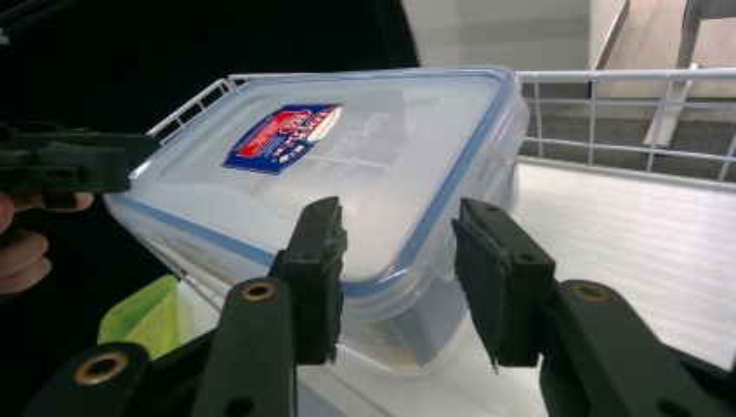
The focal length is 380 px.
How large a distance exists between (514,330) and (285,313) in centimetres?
5.0

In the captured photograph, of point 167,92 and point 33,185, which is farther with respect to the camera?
point 167,92

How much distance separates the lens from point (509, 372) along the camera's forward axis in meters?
0.310

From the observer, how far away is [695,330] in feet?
0.975

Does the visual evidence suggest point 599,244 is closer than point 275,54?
Yes

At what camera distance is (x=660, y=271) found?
1.115ft

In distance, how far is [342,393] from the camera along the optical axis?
13.74 inches

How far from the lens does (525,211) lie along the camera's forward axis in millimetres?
441

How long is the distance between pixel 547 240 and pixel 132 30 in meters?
1.154

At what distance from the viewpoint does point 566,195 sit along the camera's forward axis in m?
0.435

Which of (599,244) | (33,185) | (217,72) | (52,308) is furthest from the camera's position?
(217,72)

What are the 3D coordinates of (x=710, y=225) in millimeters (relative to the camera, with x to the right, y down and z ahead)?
(326, 16, 356)

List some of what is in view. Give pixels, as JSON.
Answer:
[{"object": "container", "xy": [348, 164]}]

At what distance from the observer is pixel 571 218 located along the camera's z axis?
0.412m

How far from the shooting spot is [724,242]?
34.0cm

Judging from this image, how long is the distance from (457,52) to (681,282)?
5.420 feet

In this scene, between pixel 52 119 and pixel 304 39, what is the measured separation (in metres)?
0.830

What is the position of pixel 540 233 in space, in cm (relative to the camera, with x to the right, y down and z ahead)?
(19.0, 2.8, 41.2)
